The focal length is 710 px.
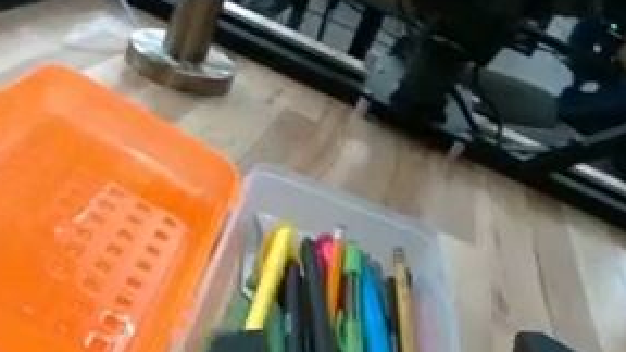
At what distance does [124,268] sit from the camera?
36.2cm

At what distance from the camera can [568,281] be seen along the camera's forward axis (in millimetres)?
568

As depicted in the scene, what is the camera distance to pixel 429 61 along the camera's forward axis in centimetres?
72.1

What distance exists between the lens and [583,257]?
0.629 meters

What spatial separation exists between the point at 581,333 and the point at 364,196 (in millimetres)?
194

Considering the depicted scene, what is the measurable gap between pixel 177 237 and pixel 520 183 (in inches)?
17.72

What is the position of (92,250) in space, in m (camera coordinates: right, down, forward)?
(-0.112, 0.039, 0.361)

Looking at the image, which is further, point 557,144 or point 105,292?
point 557,144

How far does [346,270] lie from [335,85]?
1.255 ft

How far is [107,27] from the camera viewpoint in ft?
2.226

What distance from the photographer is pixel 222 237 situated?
39.5cm

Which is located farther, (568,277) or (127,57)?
(127,57)

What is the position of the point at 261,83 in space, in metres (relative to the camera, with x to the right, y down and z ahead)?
(-0.050, -0.089, 0.712)

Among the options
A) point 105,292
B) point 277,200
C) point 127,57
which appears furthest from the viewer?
point 127,57

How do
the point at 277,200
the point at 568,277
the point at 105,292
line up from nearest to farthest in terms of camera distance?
the point at 105,292
the point at 277,200
the point at 568,277

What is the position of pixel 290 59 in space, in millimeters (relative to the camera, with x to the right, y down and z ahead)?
(-23, -120, 757)

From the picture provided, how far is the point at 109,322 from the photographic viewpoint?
12.66 inches

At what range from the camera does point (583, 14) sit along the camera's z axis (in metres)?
0.540

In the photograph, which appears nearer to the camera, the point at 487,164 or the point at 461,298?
the point at 461,298

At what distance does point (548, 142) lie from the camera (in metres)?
0.770

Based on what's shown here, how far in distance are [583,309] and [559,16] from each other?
8.78 inches

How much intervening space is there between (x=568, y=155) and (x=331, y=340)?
490mm

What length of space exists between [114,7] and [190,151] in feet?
1.132
